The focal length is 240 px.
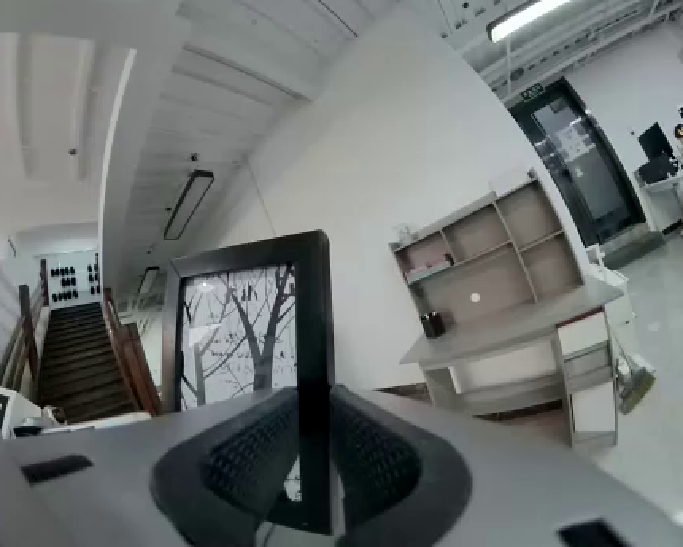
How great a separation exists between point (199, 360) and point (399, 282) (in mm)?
1534

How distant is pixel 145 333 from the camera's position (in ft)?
15.821

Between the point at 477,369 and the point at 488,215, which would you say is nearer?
the point at 488,215

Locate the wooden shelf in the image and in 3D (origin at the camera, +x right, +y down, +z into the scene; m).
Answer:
(486,240), at (0.817, -0.178, 1.258)

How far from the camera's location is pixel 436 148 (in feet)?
4.358

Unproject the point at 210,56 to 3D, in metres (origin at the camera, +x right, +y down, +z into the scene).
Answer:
(-0.852, -1.504, 1.148)

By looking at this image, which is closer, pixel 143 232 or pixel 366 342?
pixel 366 342

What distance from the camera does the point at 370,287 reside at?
1.697m

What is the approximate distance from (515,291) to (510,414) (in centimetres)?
73.2

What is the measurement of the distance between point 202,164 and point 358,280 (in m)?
1.953

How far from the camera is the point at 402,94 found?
1.364m

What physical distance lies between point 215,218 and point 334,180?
1.857 m

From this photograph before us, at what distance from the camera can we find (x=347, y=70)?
153.5cm

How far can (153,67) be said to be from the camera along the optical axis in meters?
0.838

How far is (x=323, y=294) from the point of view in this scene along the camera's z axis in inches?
4.57

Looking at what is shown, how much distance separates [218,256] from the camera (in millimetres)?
126

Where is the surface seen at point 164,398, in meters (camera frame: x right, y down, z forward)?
(-0.107, 0.079, 0.115)

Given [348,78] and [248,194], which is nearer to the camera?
[348,78]
